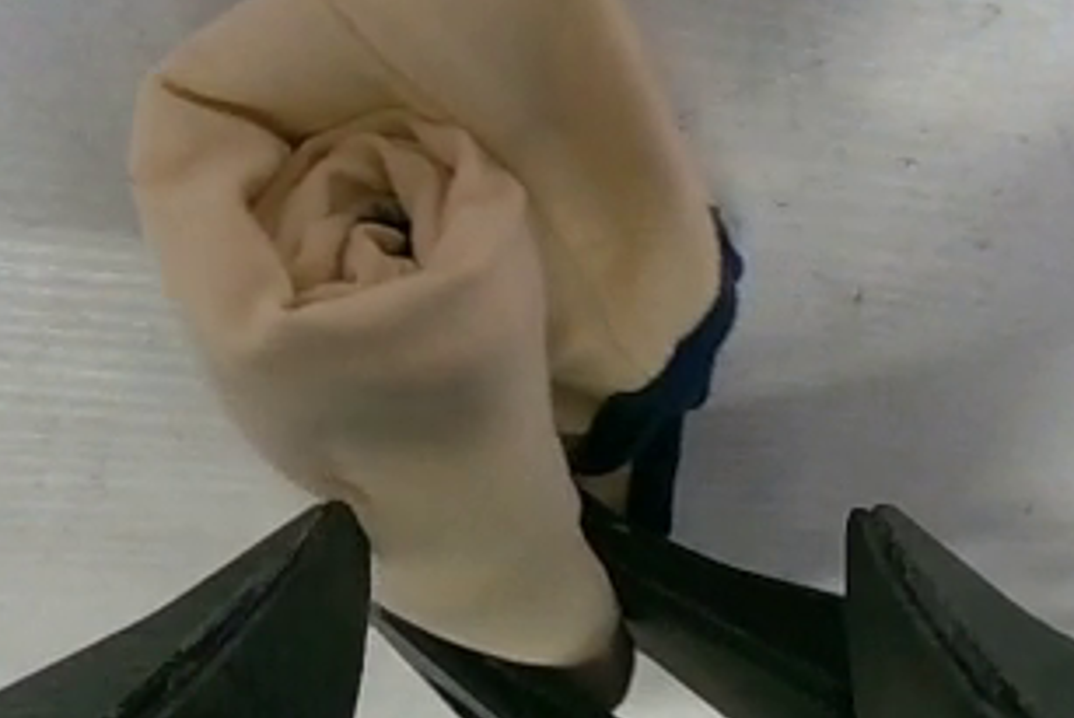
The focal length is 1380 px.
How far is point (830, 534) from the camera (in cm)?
24.8
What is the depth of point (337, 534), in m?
0.14
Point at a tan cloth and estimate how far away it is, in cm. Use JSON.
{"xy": [428, 211], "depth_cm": 14.7}
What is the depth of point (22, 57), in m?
0.14
